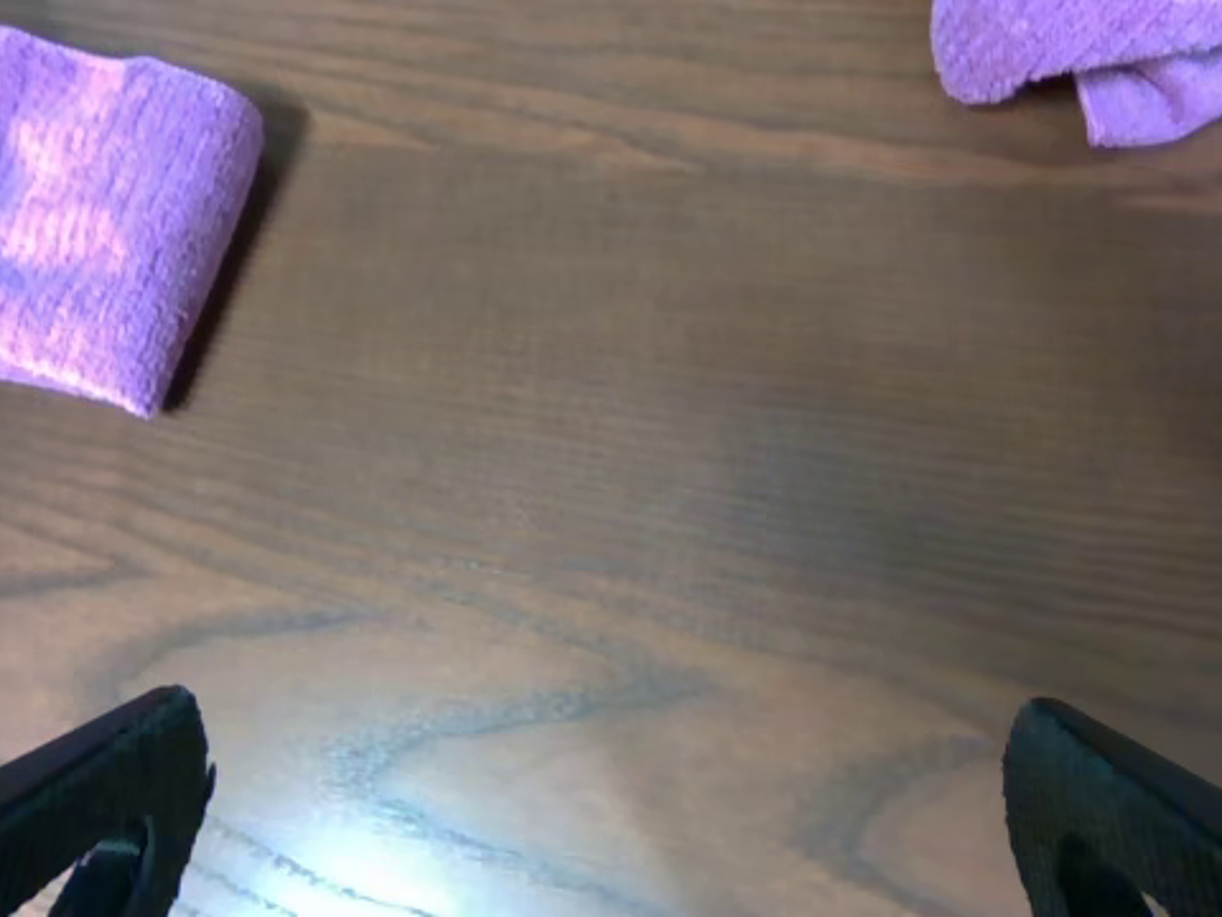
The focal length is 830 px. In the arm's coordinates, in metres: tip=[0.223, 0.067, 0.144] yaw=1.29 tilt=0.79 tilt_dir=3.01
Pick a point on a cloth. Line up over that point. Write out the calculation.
Cloth: pixel (24, 192)
Going straight down, the gripper lands at: (677, 757)
Offset right in the picture ≈ -0.230 m
Offset up in the picture ≈ 0.192 m
Picture right, in the arm's axes = (cos(yaw), sin(yaw)) = (cos(1.29), sin(1.29)) = (0.277, 0.961)
Picture up, in the arm's axes = (-sin(yaw), cos(yaw)) = (-0.961, 0.277)
Move = offset right × picture right + offset up × picture up = -0.230 × (0.277, 0.961) + 0.192 × (-0.961, 0.277) = (-0.248, -0.168) m
Goal = tip + move = (0.223, 0.067) + (-0.248, -0.168) = (-0.025, -0.101) m
Distance to move = √((-0.248)² + (-0.168)²) = 0.300 m
Lined up before the move (within 0.02 m)? 0.300 ≥ 0.02, so no
